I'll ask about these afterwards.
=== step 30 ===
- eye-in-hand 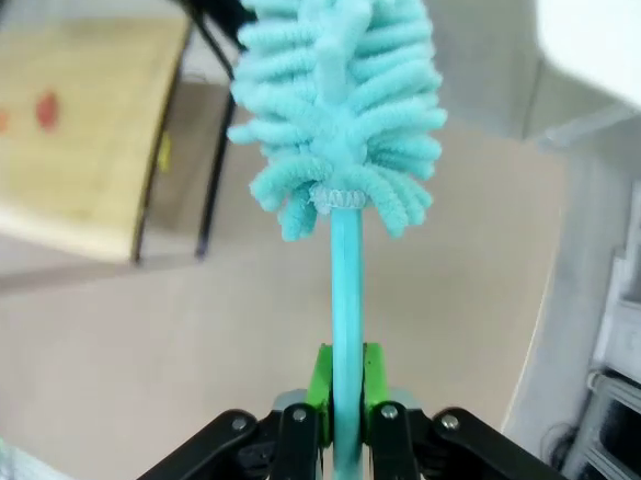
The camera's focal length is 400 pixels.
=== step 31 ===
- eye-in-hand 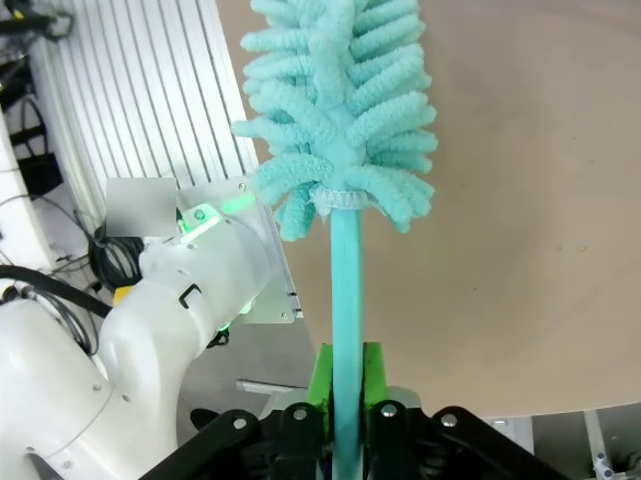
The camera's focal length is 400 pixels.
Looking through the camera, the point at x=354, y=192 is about 4.5 inches away.
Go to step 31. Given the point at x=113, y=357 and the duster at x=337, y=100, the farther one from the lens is the point at x=113, y=357.
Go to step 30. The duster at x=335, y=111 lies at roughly 4.3 inches from the camera.
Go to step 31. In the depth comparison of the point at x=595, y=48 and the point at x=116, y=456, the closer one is the point at x=595, y=48.
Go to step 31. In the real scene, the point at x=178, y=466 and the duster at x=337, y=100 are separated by 4.2 inches, point to point.
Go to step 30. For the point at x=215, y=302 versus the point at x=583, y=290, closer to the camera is the point at x=215, y=302.
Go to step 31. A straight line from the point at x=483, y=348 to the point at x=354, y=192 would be 12.9 inches long.
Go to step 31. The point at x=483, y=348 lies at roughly 14.7 inches from the camera.
